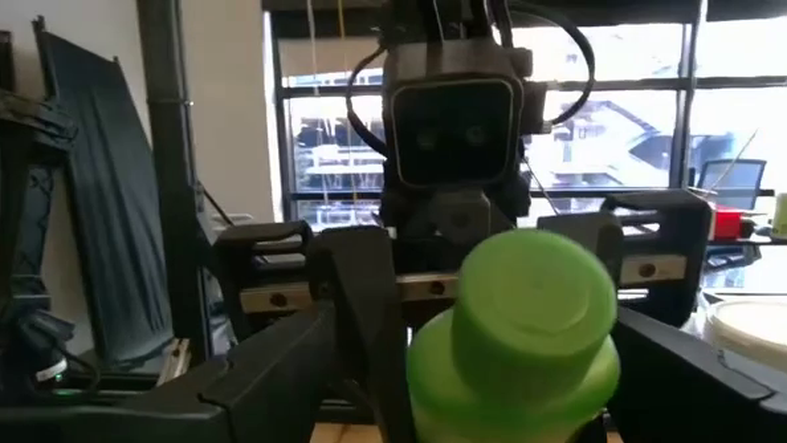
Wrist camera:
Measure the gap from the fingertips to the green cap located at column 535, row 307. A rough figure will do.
roughly 5 cm
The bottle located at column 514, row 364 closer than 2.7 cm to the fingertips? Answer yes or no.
No
